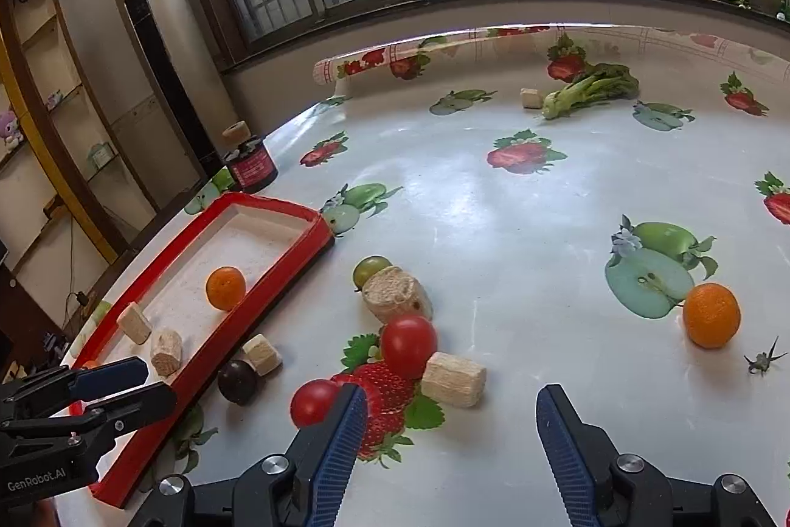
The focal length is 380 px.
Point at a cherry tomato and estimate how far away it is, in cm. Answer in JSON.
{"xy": [407, 344], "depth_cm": 19.0}
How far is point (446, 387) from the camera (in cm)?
17.4
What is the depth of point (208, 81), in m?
1.413
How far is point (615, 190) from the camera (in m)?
0.273
